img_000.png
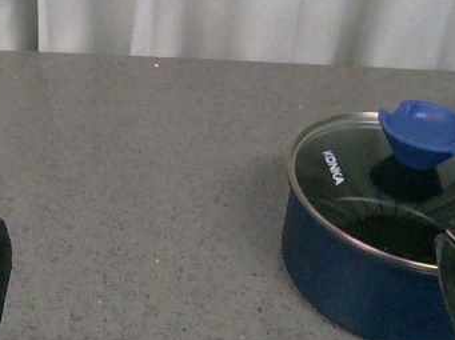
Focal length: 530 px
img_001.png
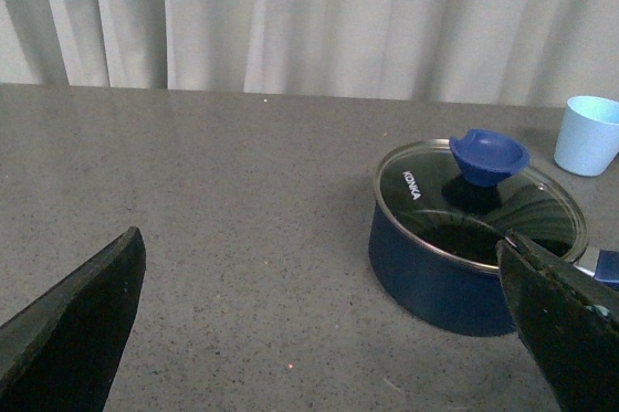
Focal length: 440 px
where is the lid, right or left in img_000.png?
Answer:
right
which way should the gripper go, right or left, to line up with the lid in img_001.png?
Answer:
right
